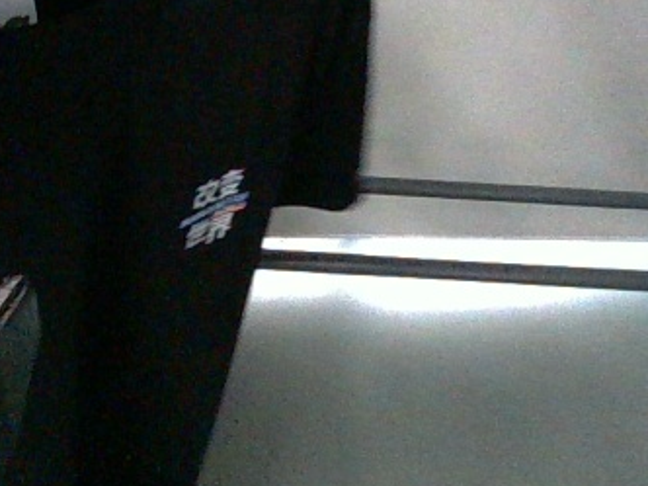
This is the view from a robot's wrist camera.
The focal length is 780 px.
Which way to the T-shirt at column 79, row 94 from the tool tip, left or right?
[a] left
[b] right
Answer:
a
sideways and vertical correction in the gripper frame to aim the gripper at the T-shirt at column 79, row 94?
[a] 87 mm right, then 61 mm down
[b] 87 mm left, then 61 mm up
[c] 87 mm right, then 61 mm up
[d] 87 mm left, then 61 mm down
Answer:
d
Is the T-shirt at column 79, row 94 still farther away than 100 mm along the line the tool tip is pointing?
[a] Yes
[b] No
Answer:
a
